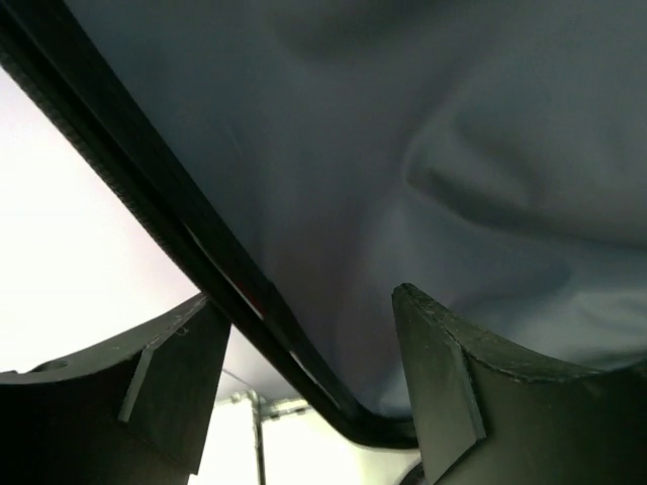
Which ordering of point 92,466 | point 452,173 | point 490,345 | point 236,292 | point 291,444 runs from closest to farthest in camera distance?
point 92,466, point 490,345, point 236,292, point 452,173, point 291,444

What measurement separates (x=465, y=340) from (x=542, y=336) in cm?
24.4

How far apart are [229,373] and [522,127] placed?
35.5 cm

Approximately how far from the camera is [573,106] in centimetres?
18.6

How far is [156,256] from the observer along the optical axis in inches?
10.49

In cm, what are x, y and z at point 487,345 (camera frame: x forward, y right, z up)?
(8.8, 3.6, -2.2)

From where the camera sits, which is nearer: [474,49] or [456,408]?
[456,408]

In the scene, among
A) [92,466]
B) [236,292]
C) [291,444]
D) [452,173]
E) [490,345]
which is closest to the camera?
[92,466]

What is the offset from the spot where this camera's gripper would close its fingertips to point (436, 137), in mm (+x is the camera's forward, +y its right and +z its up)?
(44, 60, 70)

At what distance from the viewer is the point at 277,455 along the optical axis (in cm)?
39.7

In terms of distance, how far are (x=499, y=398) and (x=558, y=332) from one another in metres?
0.28

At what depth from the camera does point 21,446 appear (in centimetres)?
5.4

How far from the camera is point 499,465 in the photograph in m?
0.07

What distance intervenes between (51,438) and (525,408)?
0.07 meters

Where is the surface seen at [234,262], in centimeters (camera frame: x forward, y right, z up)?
(13.7, -3.2, -0.5)

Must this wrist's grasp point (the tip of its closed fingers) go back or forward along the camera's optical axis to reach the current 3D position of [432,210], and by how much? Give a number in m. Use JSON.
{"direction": "forward", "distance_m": 0.077}

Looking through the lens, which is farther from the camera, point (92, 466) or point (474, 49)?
point (474, 49)

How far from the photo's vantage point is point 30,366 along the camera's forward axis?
35.4 cm

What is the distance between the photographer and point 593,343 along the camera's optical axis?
0.29 meters

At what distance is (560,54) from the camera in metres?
0.17

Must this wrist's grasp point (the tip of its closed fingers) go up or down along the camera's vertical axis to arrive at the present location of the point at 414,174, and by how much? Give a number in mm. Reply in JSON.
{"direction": "up", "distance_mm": 55}

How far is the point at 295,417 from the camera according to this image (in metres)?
0.42

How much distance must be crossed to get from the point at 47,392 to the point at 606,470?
0.07m

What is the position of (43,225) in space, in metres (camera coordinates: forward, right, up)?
(0.228, -0.165, 0.013)

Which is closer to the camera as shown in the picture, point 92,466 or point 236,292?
point 92,466

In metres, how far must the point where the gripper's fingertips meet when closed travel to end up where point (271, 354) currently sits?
0.04

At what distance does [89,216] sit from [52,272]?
6.5 cm
